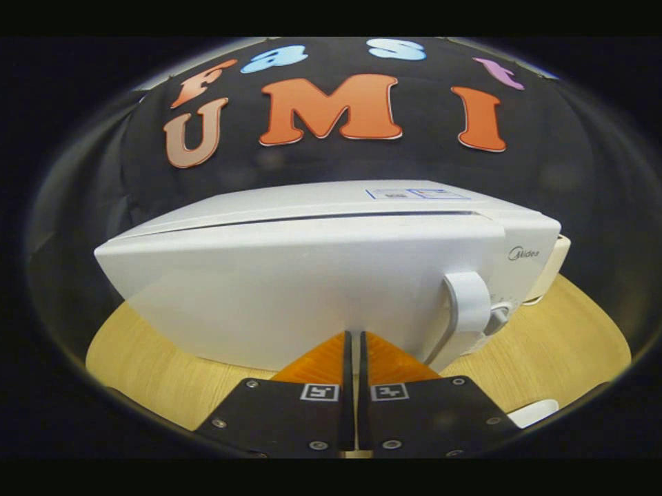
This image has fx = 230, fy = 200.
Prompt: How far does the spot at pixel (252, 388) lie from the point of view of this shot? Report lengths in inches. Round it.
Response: 3 inches.

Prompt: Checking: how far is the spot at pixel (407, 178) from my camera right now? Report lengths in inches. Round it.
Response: 23 inches.

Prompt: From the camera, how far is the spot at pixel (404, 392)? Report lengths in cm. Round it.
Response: 6 centimeters.

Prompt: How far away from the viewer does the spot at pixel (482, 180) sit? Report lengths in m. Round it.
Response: 0.54 meters.

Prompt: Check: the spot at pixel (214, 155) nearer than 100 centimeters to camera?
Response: Yep.

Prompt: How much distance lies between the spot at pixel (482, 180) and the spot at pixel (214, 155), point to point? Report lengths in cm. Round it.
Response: 84 centimeters.

